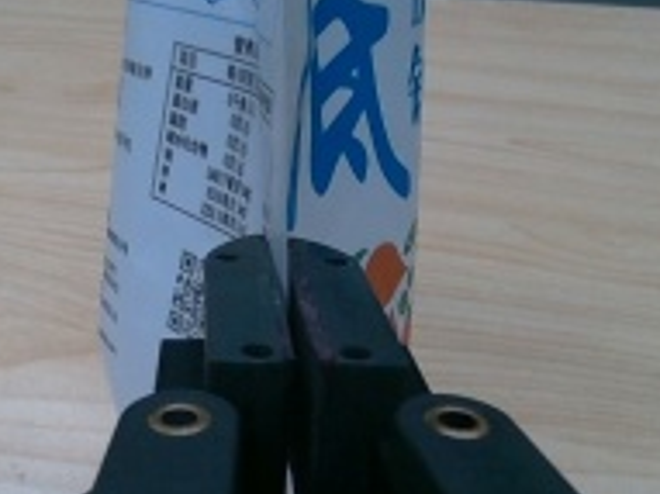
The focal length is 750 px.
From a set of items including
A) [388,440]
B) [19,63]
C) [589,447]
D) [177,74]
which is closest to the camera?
[388,440]

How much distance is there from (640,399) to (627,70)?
0.708ft

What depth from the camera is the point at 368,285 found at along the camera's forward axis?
9.5 centimetres

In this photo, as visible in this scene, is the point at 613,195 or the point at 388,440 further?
the point at 613,195

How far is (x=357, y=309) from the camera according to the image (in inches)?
3.49

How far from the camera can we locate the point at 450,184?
0.983 feet

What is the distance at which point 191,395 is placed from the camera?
0.073m

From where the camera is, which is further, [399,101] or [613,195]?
[613,195]

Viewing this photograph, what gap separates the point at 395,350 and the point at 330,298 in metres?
0.014

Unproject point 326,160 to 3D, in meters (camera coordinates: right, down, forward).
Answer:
(-0.001, -0.014, 0.123)

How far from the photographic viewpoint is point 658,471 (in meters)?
0.197

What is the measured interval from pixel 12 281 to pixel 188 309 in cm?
13.6

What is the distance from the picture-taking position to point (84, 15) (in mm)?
450

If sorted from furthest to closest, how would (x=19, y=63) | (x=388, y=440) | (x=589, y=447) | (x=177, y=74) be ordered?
(x=19, y=63)
(x=589, y=447)
(x=177, y=74)
(x=388, y=440)

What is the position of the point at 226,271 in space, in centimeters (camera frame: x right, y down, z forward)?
(-1.4, 0.3, 9.6)

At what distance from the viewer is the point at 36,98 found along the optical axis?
1.174ft

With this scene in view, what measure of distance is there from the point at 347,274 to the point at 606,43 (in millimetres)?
357

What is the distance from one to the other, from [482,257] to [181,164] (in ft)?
0.510

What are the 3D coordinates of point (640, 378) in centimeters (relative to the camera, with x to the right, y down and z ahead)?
(8.5, 3.7, 22.2)

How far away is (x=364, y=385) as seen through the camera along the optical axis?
76mm

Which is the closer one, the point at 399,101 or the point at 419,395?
the point at 419,395

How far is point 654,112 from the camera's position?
349 millimetres

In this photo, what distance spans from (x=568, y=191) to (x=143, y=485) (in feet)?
0.861
